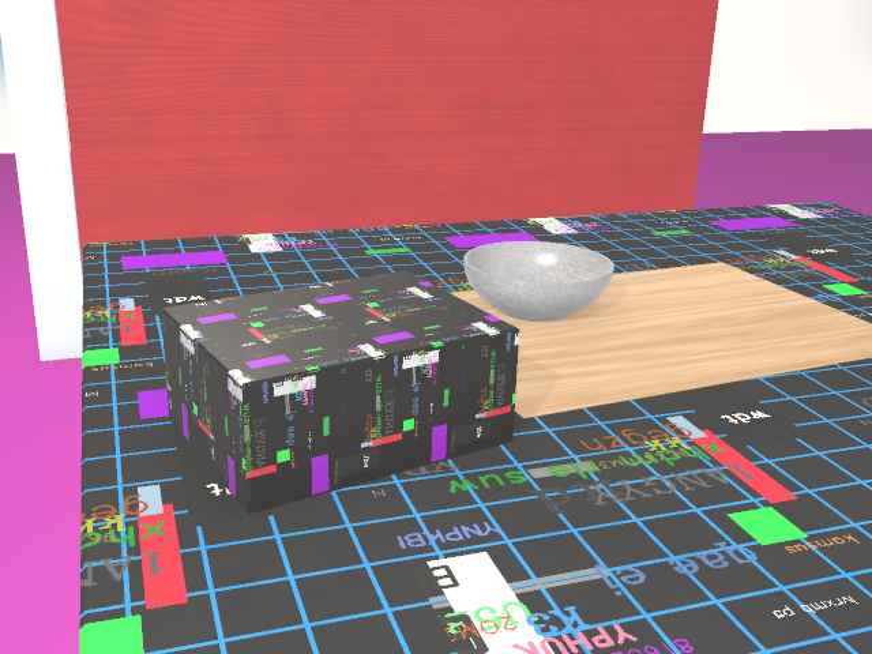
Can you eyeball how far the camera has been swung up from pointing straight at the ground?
approx. 70 deg
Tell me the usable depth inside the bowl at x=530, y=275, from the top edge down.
approx. 28 millimeters
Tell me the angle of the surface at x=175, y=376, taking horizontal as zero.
approx. 90 deg
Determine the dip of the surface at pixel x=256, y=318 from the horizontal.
approx. 0 deg
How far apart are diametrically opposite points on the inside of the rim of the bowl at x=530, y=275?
approx. 99 millimeters
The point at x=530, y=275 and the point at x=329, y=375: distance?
approx. 324 millimeters
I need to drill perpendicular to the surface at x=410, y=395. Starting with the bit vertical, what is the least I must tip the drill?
approx. 90 deg
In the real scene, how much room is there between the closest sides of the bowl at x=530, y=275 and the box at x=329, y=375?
approx. 92 millimeters
